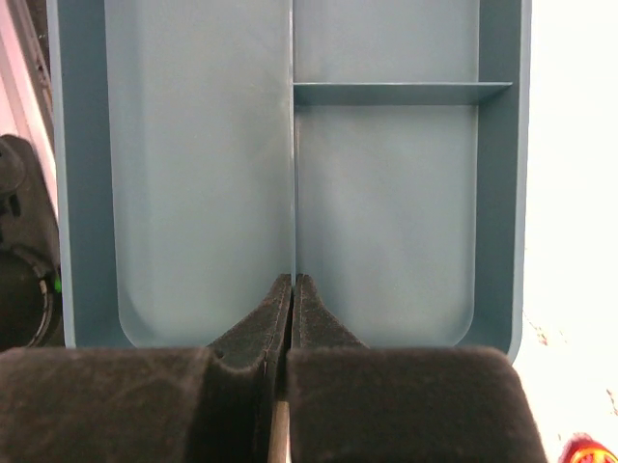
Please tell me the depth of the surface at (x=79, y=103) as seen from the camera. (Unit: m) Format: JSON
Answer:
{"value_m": 0.132}
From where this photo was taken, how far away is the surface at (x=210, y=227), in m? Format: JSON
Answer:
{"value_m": 0.150}
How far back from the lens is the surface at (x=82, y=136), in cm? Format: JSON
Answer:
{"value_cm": 13.4}
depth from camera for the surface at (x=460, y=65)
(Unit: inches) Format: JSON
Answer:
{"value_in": 5.8}
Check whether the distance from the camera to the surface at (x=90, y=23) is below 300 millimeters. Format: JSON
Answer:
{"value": true}
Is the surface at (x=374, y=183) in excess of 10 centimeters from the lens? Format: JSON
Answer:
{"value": true}
